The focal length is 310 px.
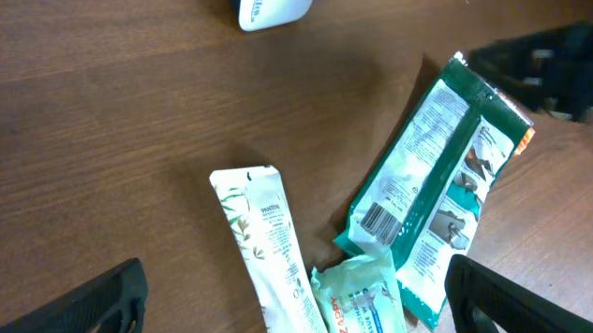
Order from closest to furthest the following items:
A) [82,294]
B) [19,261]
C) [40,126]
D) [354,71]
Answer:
1. [82,294]
2. [19,261]
3. [40,126]
4. [354,71]

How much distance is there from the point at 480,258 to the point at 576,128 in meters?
0.332

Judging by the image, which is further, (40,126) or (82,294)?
(40,126)

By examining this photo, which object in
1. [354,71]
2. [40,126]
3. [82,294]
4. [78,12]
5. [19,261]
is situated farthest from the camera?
[354,71]

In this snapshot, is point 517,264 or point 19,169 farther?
point 517,264

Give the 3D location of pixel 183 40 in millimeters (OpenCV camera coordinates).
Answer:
(-109, -122, 293)

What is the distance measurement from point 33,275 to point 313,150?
9.53 inches

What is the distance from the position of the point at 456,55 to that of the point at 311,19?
0.621 ft

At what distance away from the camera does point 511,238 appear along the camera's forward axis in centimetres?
37.6

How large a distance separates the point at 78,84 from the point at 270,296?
0.234 metres

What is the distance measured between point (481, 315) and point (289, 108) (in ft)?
0.858

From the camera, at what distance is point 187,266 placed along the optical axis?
24.4cm

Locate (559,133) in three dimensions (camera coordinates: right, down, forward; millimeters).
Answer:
(416, -53, 473)

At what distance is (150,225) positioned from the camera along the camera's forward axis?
0.794ft

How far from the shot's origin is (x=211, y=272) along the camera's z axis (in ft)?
0.816

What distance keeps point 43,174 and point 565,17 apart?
84.9 cm

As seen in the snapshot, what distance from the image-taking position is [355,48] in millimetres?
368

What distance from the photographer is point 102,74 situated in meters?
0.259

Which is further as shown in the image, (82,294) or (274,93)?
(274,93)

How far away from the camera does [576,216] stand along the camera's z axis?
43.3 centimetres

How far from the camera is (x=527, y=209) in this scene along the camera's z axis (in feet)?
1.315

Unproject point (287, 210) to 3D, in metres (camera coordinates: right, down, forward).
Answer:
(-0.008, 0.038, 0.260)

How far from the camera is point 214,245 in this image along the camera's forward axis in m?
0.255
